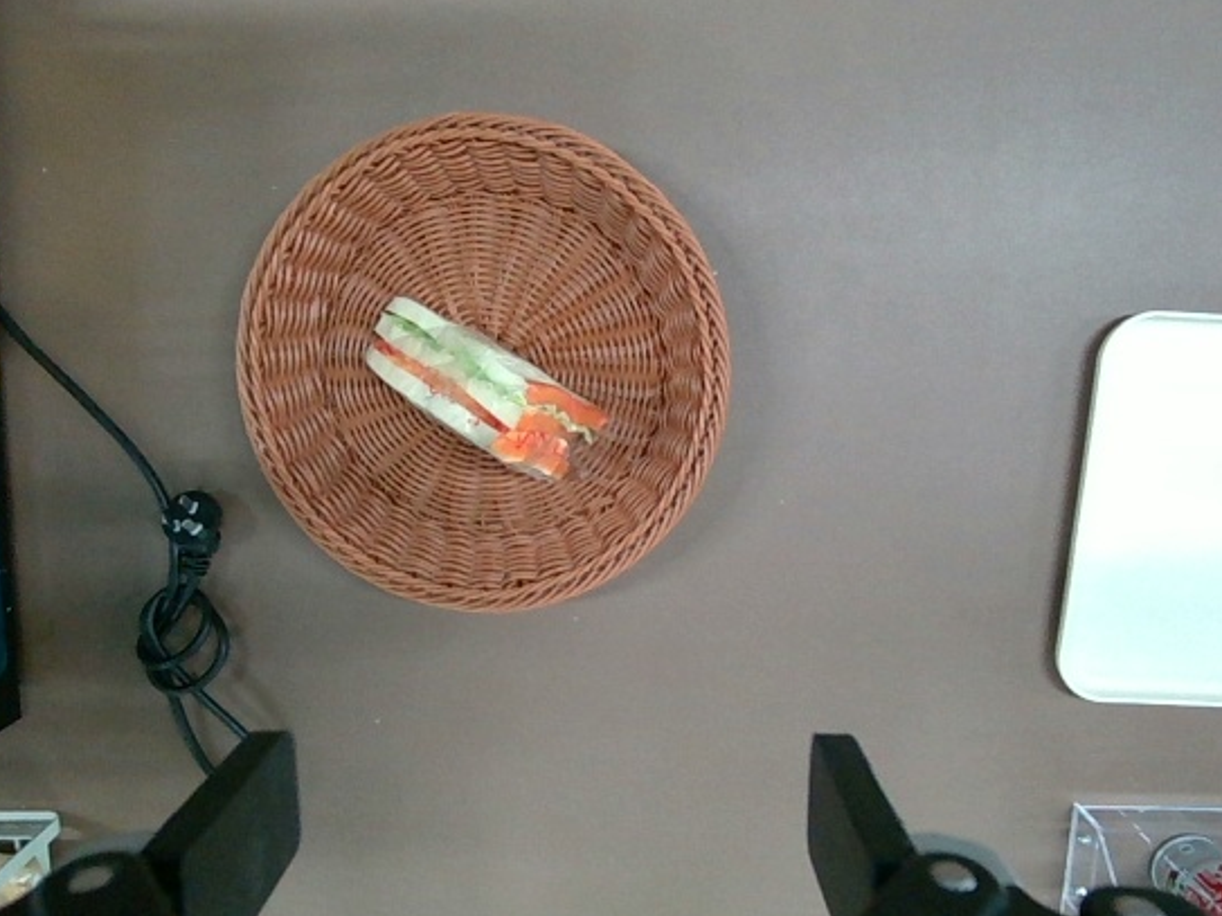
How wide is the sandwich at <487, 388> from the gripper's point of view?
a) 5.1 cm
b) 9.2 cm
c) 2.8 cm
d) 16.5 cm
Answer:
a
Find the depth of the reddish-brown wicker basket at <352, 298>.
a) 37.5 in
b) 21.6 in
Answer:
b
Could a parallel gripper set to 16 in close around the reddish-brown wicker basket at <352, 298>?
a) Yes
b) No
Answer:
a
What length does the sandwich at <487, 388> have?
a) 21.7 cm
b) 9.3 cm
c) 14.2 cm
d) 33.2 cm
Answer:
c
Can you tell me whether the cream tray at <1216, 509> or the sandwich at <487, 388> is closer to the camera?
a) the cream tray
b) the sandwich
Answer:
b
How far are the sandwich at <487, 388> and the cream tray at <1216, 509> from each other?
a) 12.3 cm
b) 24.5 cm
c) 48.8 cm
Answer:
c
